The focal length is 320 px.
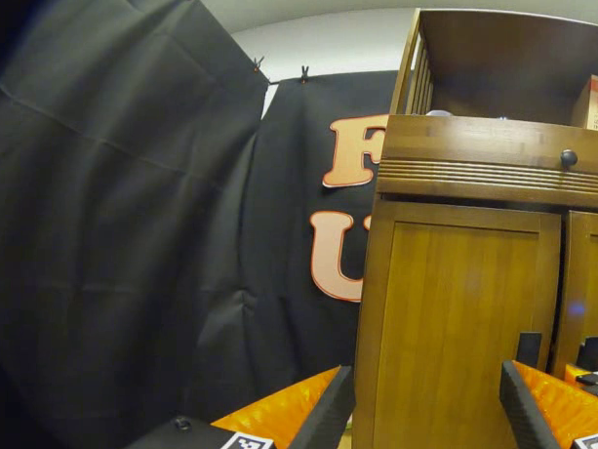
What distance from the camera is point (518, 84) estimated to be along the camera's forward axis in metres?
0.663

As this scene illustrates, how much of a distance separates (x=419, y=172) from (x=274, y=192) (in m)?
0.814

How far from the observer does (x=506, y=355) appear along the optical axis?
0.326 metres

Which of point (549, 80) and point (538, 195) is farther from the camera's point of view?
point (549, 80)

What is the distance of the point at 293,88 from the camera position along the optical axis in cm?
130.0

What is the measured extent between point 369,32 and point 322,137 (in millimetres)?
1425

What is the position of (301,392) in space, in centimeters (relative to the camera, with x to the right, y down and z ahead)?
(-0.6, 8.3, 12.3)

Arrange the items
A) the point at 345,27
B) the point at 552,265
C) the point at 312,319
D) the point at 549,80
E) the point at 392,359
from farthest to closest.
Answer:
the point at 345,27
the point at 312,319
the point at 549,80
the point at 392,359
the point at 552,265

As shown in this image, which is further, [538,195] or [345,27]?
[345,27]

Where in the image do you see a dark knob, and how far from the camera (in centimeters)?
(568, 158), 30.0 centimeters

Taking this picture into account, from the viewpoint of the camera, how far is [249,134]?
48.67 inches

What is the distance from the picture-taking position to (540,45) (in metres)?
0.494

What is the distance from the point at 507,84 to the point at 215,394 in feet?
4.801

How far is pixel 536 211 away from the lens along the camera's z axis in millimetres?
338

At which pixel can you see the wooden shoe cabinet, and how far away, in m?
(529, 164), 0.342 m

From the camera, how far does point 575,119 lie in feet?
1.689

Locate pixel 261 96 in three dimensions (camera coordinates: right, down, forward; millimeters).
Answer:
(-211, -628, 1297)

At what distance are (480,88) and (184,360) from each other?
52.12 inches

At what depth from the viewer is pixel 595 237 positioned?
0.937ft
